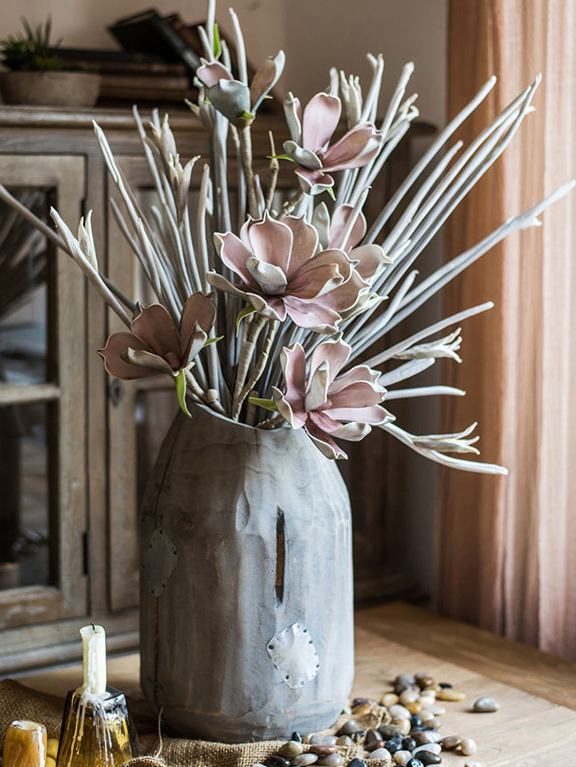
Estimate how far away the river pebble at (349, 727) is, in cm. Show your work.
Edges: (337, 736), (357, 722)
Actual size ≈ 2.8 cm
Apparent size = √((357 − 337)² + (736 − 722)²) = 24 px
Focal length ≈ 1000 px
Distance from the camera = focal length × actual size ÷ apparent size = 1000 × 2.8 ÷ 24 = 116.7 cm
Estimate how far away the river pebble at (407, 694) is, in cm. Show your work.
Edges: (398, 697), (419, 697)
Actual size ≈ 2.6 cm
Apparent size = 419 − 398 = 21 px
Distance from the camera = focal length × actual size ÷ apparent size = 1000 × 2.6 ÷ 21 = 123.8 cm
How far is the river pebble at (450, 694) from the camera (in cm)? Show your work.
Edges: (436, 694), (464, 695)
Actual size ≈ 3.5 cm
Apparent size = √((464 − 436)² + (695 − 694)²) = 28 px
Distance from the camera = focal length × actual size ÷ apparent size = 1000 × 3.5 ÷ 28 = 125.0 cm
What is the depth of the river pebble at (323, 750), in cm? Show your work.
Edges: (308, 750), (335, 750)
Actual size ≈ 2.9 cm
Apparent size = 335 − 308 = 27 px
Distance from the camera = focal length × actual size ÷ apparent size = 1000 × 2.9 ÷ 27 = 107.4 cm
